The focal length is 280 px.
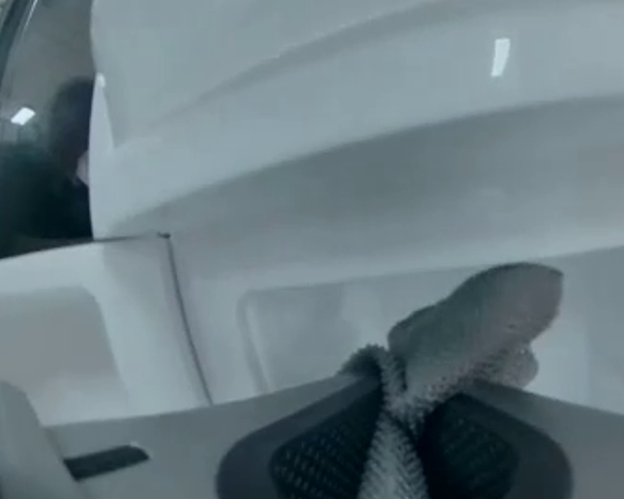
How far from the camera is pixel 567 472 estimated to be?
1.22 inches

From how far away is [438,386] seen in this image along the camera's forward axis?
0.08 meters

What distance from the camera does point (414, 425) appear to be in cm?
8.1

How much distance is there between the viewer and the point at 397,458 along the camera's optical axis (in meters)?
0.08

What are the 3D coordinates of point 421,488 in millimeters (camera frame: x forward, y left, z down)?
(76, -31, 84)

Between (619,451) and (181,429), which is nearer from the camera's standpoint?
(619,451)

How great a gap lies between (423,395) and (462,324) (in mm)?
27

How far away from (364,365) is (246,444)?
0.173ft

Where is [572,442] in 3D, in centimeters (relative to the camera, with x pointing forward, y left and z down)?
(3.7, -5.2, 4.5)

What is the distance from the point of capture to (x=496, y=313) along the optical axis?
80 mm

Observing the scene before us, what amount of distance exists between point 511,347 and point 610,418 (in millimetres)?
42

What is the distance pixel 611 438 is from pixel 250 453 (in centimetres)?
8.0

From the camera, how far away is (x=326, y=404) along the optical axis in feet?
0.25

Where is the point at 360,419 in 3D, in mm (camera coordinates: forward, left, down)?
(81, -12, 54)

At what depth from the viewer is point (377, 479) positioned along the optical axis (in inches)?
3.14

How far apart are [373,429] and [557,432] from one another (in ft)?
0.20

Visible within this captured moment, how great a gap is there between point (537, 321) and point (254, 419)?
0.10 m

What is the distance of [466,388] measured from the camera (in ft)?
0.24

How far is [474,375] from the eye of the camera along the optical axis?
7.8 cm
